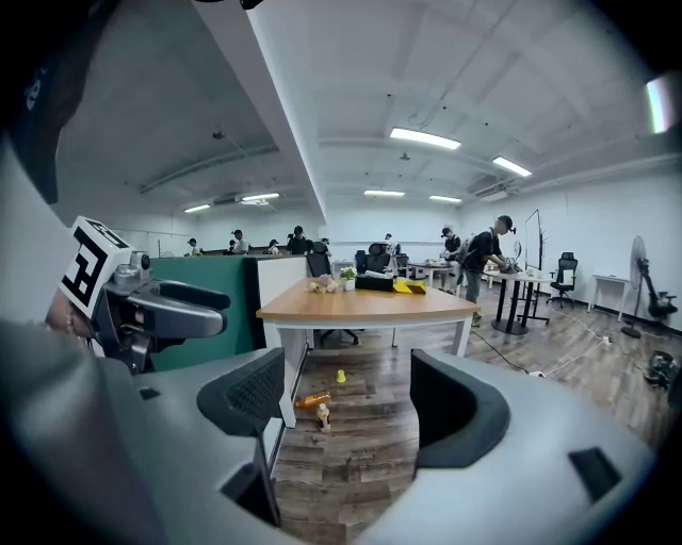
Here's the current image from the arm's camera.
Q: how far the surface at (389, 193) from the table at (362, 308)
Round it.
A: A string stretched from the surface at (389, 193) to the table at (362, 308) would measure 493 centimeters.
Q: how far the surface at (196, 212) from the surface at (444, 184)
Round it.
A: A string stretched from the surface at (196, 212) to the surface at (444, 184) would measure 914 centimeters.
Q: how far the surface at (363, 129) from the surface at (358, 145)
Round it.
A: A string stretched from the surface at (363, 129) to the surface at (358, 145) would measure 40 centimeters.
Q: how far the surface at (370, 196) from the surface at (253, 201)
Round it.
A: A string stretched from the surface at (370, 196) to the surface at (253, 201) would measure 392 centimeters.
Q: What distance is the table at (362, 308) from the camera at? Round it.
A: The camera is separated from the table at (362, 308) by 67 centimeters.
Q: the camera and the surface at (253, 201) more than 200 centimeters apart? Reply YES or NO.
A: YES
